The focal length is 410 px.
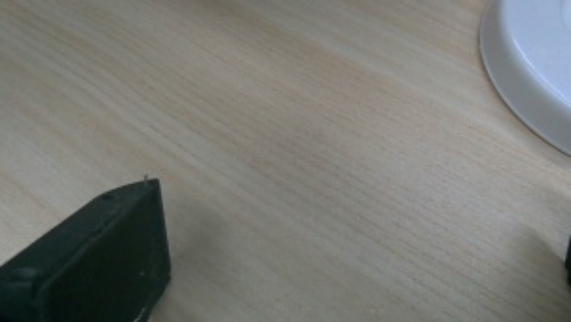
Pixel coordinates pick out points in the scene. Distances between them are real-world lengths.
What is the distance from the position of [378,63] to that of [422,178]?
0.040 metres

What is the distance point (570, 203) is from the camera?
98 millimetres

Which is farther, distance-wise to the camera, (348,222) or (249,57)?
(249,57)

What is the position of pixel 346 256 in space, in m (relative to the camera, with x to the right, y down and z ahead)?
(0.015, 0.023, 0.097)

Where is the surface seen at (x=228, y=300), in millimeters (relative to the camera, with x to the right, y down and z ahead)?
(-13, 32, 95)

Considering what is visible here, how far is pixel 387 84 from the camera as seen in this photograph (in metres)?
0.120

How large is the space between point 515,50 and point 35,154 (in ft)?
0.437

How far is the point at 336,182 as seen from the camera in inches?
4.19

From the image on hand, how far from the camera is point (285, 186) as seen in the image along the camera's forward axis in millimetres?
107

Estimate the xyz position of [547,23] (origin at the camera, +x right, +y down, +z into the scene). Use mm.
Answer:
(74, -39, 109)

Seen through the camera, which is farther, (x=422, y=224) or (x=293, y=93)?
(x=293, y=93)

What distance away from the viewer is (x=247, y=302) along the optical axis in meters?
0.095

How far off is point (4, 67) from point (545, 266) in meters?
0.162

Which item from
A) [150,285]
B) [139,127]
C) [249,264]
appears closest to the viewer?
[150,285]

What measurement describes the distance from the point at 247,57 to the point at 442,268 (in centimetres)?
8.3

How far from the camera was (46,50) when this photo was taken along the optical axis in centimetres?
13.7

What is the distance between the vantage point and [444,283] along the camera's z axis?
92 millimetres

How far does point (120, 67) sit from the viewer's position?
0.131 metres

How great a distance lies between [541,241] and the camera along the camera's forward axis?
9.4cm

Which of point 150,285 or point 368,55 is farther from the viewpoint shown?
point 368,55

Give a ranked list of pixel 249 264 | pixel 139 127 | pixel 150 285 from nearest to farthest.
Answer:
1. pixel 150 285
2. pixel 249 264
3. pixel 139 127

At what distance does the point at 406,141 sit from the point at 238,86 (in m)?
0.052
